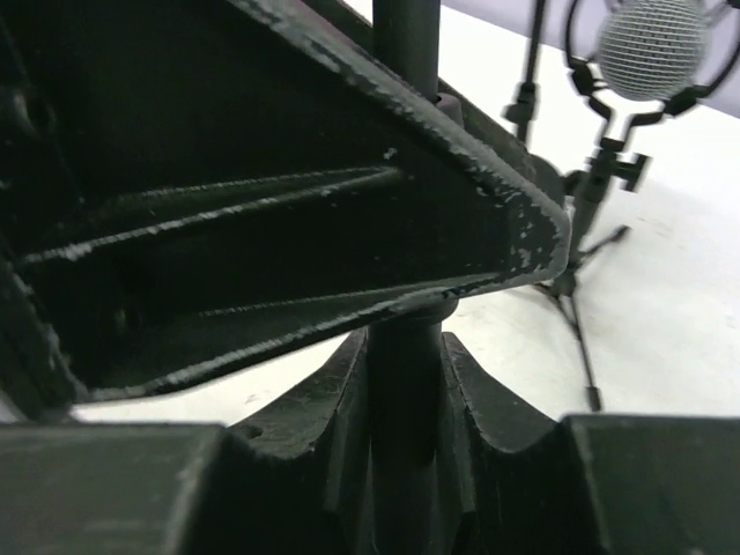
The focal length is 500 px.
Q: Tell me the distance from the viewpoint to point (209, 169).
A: 7.2 cm
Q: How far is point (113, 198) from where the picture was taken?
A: 7.1 cm
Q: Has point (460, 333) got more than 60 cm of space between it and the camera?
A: No
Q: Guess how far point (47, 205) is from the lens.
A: 6.5 cm
